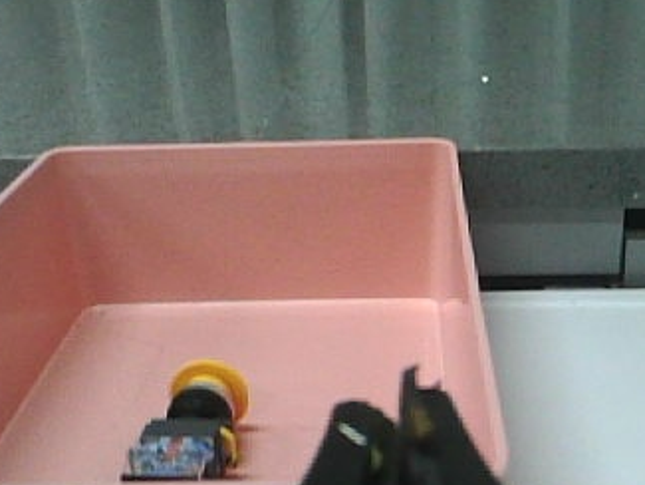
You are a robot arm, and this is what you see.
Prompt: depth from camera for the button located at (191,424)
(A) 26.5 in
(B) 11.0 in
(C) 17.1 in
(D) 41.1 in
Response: C

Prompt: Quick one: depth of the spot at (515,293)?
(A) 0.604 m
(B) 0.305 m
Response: A

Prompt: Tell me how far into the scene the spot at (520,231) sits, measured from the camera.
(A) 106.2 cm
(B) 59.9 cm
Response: B

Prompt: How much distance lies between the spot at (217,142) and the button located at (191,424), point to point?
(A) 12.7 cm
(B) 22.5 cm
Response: B

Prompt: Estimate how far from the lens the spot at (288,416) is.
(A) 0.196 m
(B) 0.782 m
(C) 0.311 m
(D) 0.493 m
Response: D

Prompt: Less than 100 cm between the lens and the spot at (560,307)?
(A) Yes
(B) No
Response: A

